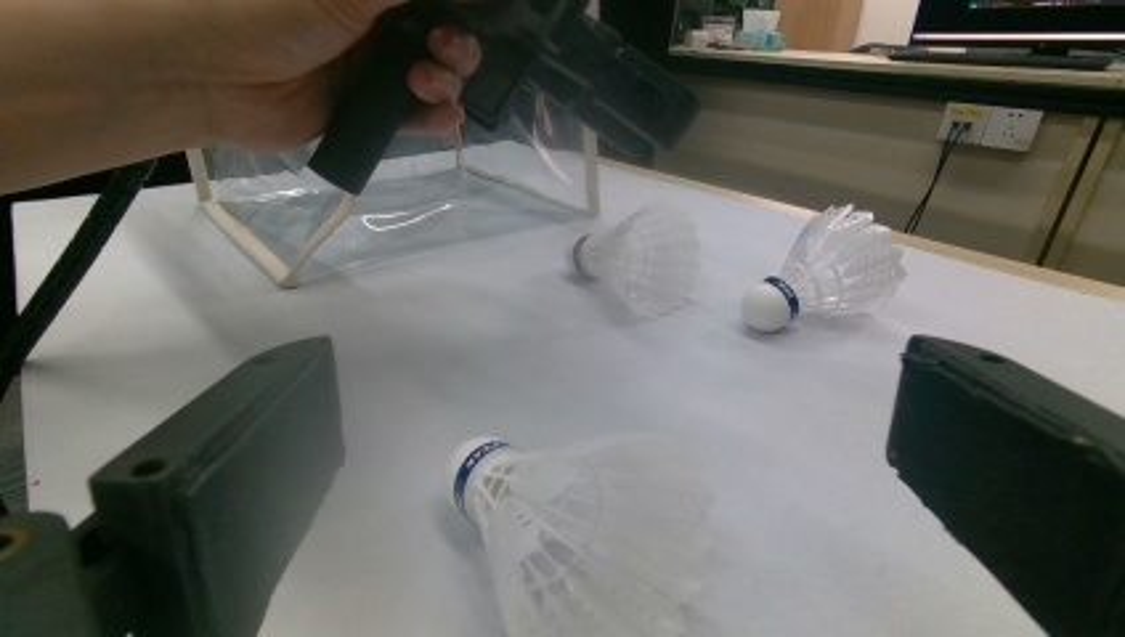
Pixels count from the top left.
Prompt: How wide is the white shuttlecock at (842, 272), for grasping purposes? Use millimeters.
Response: 46 mm

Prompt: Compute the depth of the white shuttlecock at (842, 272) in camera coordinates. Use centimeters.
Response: 29 cm

